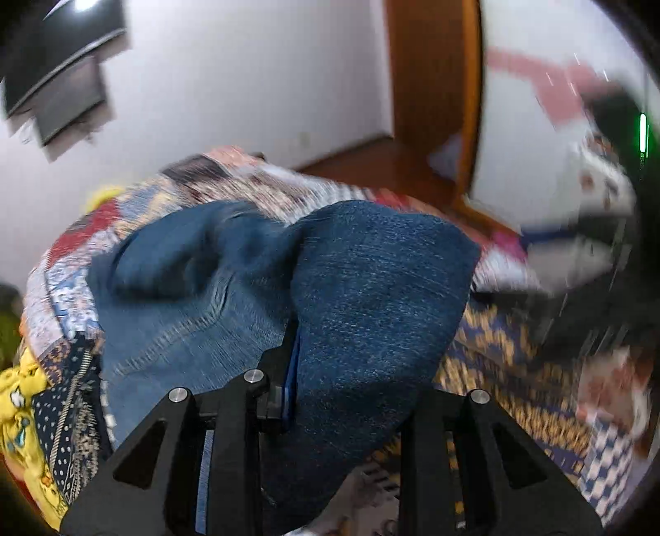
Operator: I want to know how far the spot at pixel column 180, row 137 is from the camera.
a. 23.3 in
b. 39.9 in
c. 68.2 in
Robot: b. 39.9 in
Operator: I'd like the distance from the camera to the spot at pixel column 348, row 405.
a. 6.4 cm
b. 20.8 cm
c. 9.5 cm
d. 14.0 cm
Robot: a. 6.4 cm
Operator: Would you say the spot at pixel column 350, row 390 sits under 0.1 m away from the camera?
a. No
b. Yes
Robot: b. Yes
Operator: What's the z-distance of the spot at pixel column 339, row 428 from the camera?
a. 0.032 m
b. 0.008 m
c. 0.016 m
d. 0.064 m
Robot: d. 0.064 m
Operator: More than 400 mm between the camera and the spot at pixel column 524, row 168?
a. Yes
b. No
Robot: a. Yes
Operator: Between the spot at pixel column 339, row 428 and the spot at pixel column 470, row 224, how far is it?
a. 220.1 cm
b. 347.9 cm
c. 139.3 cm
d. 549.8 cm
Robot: c. 139.3 cm
